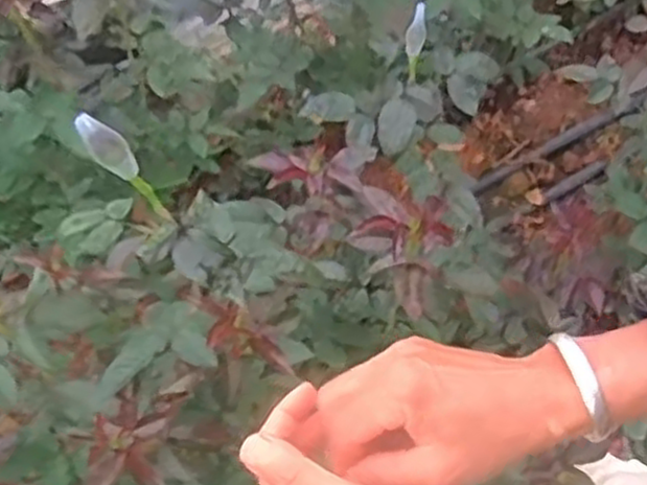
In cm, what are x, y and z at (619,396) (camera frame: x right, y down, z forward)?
(13.5, 7.0, 33.9)

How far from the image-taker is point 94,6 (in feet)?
2.68

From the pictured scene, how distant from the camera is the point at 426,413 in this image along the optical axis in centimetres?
34.3

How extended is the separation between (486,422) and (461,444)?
0.051 ft

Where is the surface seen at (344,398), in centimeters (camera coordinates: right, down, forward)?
(1.0, 7.5, 36.8)

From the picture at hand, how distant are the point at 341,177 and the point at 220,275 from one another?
0.22m

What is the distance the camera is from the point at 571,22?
1377 millimetres

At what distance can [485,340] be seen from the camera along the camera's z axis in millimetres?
861

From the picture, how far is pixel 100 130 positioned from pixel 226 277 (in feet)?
0.34

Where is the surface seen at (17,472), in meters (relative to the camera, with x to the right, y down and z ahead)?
(-0.267, 0.205, 0.698)

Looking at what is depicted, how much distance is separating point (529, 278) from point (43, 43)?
0.58m

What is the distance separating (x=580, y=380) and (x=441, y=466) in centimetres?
7.5

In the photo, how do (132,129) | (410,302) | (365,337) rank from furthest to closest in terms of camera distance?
(132,129)
(365,337)
(410,302)

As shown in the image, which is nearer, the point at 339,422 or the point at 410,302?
the point at 339,422

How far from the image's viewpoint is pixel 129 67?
0.94 metres

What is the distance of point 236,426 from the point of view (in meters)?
0.67

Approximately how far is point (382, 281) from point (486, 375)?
1.061 ft

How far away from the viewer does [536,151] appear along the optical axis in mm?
1239

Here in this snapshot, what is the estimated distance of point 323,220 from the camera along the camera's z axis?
67.4 cm

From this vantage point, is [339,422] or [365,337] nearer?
[339,422]

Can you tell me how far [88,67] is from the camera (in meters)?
0.93

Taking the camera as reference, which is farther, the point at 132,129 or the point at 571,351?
the point at 132,129

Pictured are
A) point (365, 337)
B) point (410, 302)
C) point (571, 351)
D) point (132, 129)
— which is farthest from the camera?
point (132, 129)
